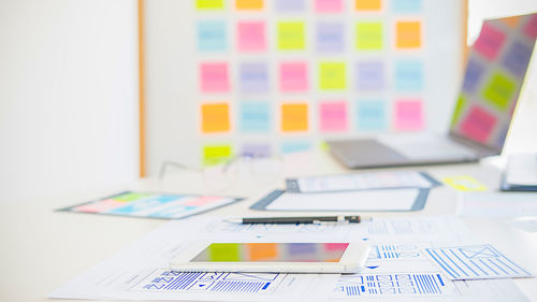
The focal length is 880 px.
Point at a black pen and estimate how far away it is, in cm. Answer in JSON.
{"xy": [295, 219], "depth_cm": 97.7}
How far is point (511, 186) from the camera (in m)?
1.109
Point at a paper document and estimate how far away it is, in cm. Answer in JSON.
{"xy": [361, 182], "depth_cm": 121.5}
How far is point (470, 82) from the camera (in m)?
1.562
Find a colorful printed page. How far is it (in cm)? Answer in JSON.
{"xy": [151, 204], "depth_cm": 109.9}
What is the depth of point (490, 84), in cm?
147.1
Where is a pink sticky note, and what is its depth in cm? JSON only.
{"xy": [100, 206], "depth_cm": 109.2}
